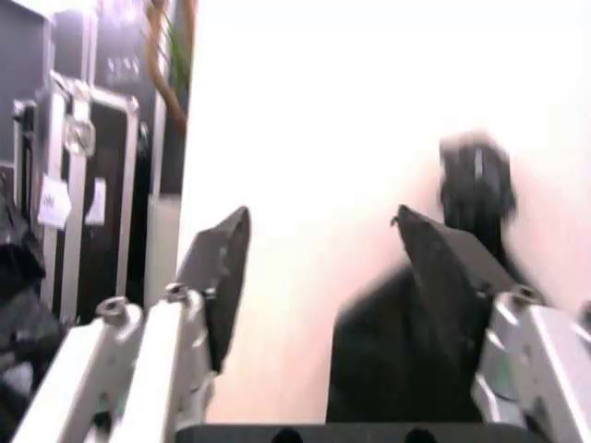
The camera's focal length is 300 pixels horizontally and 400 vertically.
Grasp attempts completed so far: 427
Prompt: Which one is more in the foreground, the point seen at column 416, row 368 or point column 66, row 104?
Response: the point seen at column 416, row 368

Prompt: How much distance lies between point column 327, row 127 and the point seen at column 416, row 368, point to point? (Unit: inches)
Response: 11.8 inches

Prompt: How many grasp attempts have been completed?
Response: 427 grasp attempts

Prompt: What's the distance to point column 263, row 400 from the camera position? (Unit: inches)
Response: 21.7 inches

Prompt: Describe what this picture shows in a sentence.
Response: A gripper's two jaws are open in front of a bright pale surface, with a blurry black object on the right and black cases with metal edging on the left.

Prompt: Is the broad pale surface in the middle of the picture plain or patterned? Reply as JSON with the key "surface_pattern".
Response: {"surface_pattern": "plain"}

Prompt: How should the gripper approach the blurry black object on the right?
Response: Move in slowly with the jaws open, and get a clearer view of its shape before closing on it.

